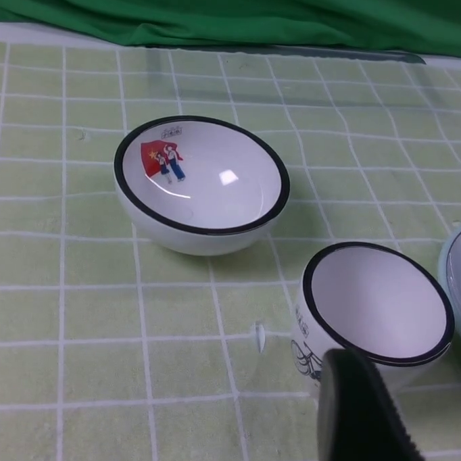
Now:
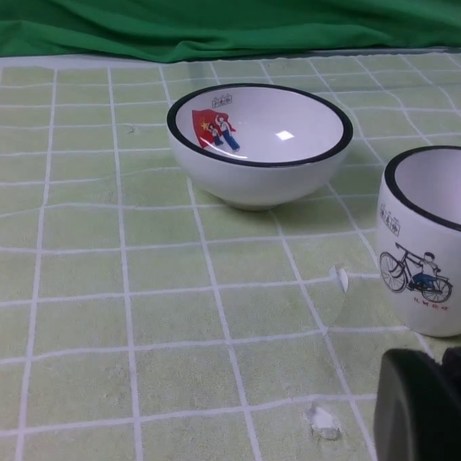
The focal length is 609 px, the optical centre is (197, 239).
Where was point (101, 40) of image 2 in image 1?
[58, 12]
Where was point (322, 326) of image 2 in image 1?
[234, 390]
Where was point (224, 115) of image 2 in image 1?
[172, 145]
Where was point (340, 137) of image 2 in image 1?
[276, 199]
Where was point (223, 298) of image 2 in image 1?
[150, 352]
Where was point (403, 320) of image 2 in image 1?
[305, 387]
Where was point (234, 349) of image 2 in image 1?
[154, 411]
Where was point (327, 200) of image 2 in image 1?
[260, 242]
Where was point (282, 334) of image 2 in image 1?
[198, 396]
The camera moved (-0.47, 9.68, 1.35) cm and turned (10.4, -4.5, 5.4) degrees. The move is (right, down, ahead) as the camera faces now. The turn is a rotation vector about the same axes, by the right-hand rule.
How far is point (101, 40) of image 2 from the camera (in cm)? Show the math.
Match in image 1: (58, 12)
Lens distortion: small
With the camera's turn undone = (58, 12) rotated by (-10.4, 4.5, -5.4) degrees = (98, 144)
Disparity in y = 144 − 40 = 104 px
Pixels from centre = 144 − 239 = -95 px
Depth = (focal length × move down − pixels from centre × move ahead) ÷ disparity = (609 × 9.68 − (-95) × 1.35) ÷ 104 = (5895.12 − (-128.25)) ÷ 104 = 6023.37 ÷ 104 = 57.9 cm
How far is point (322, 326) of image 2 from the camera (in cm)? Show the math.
Match in image 1: (234, 390)
Lens distortion: small
With the camera's turn undone = (234, 390) rotated by (-10.4, 4.5, -5.4) degrees = (307, 509)
Disparity in y = 509 − 326 = 183 px
Pixels from centre = 509 − 239 = 270 px
Depth = (focal length × move down − pixels from centre × move ahead) ÷ disparity = (609 × 9.68 − 270 × 1.35) ÷ 183 = (5895.12 − 364.5) ÷ 183 = 5530.62 ÷ 183 = 30.2 cm
